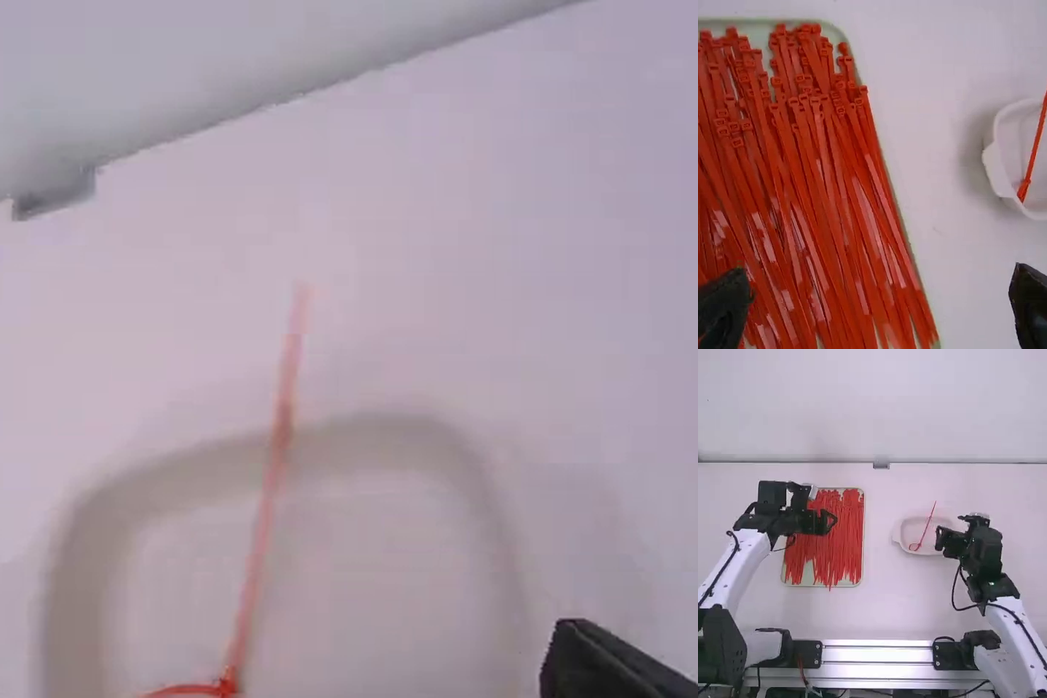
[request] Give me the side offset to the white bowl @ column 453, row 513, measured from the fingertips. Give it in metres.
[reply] right 0.077
